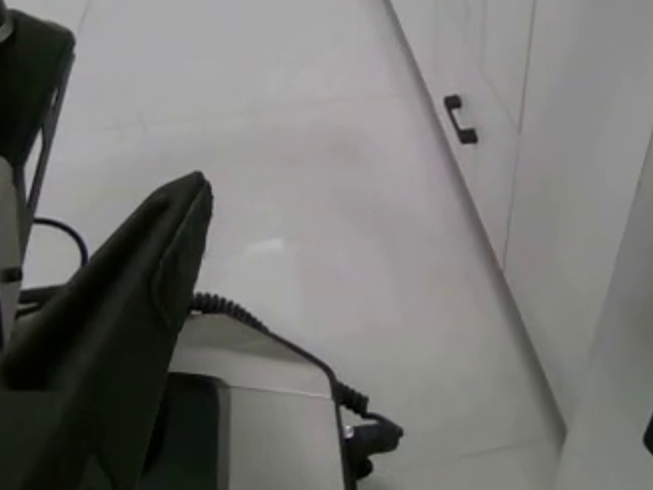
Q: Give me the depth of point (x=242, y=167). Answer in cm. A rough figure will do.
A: It's about 118 centimeters away.
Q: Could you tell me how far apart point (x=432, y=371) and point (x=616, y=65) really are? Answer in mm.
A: It's about 485 millimeters.
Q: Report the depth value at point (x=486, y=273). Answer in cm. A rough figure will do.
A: The camera is 92 centimeters from point (x=486, y=273).
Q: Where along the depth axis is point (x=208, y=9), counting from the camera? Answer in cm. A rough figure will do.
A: Close to 166 centimeters.
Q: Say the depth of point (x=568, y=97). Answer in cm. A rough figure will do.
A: Roughly 56 centimeters from the viewpoint.
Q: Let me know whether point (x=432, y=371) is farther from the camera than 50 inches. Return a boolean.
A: false
